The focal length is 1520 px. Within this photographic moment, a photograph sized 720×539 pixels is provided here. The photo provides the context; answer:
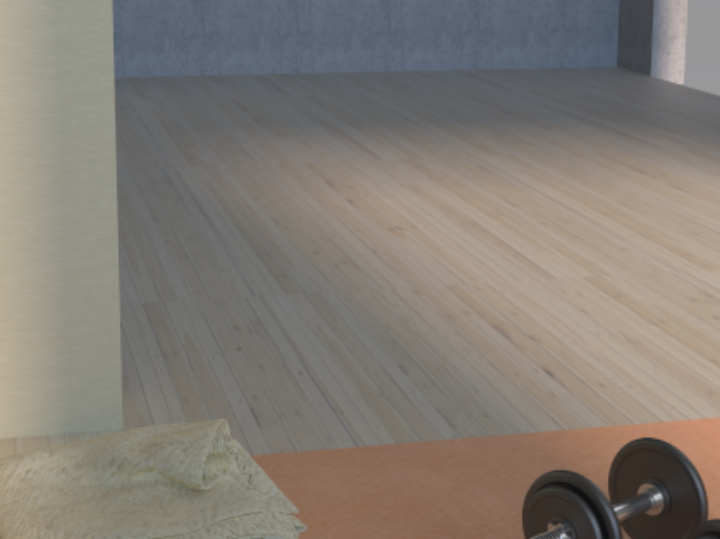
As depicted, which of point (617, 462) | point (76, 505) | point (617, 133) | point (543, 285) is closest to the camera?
point (76, 505)

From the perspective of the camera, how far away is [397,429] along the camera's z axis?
280 cm

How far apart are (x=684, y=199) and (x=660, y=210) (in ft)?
0.64

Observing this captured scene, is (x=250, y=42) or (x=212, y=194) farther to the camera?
(x=250, y=42)

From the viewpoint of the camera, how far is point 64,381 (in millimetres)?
2743

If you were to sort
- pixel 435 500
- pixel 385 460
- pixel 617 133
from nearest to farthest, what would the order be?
1. pixel 435 500
2. pixel 385 460
3. pixel 617 133

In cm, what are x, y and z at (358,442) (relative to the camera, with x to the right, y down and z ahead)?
(0, 31, 274)

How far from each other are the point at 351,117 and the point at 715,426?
389 cm

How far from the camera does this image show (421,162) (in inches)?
216

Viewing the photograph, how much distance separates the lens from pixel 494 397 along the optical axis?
2.98m

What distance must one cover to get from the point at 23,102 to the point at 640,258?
6.58ft

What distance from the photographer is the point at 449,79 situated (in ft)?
25.7

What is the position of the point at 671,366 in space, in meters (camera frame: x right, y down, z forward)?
(0.65, 0.20, 3.17)

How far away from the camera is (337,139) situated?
19.5 feet

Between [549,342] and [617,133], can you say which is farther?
[617,133]

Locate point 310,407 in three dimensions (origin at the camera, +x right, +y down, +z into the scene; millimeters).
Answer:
(-94, 261, 2913)

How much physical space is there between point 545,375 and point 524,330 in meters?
0.32

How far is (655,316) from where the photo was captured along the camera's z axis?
3.54 m

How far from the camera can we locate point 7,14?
2564 mm

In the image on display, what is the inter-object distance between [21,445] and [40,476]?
605mm

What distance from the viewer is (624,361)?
321cm

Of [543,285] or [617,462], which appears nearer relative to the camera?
[617,462]

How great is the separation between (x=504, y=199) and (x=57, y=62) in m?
2.44
